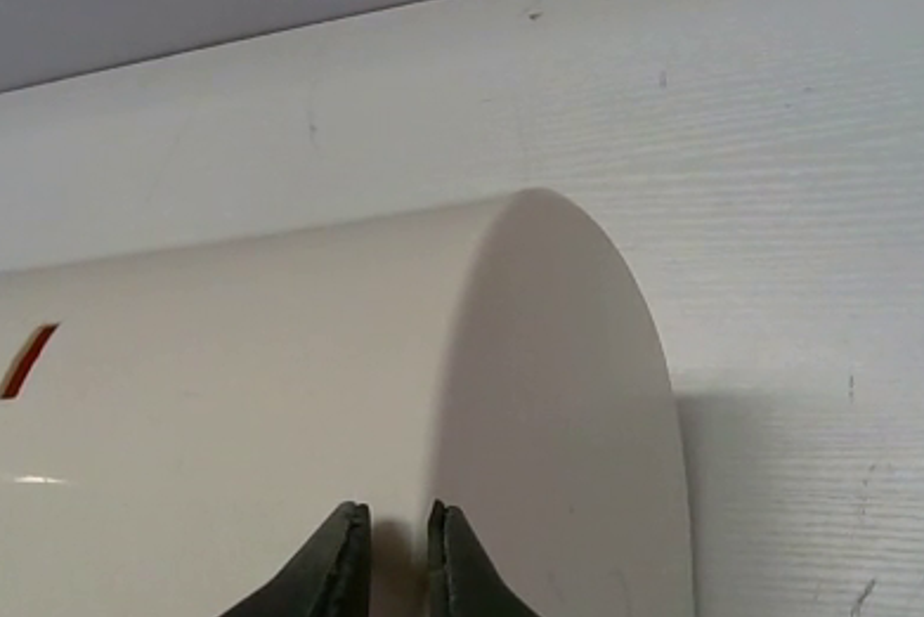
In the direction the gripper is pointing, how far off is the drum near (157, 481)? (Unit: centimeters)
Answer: 2.1 centimeters
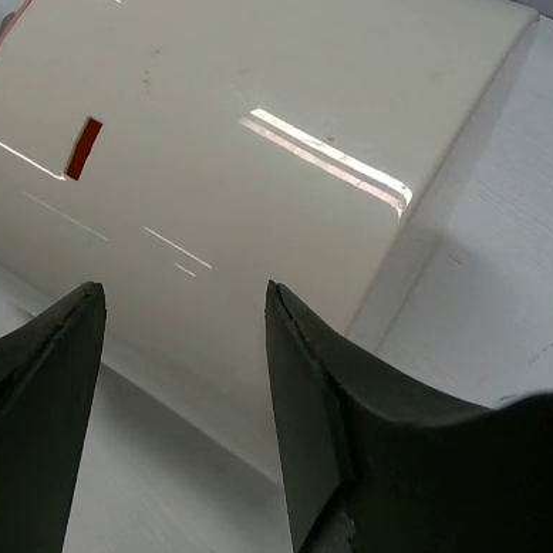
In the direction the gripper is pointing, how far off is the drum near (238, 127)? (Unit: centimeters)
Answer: 5.9 centimeters
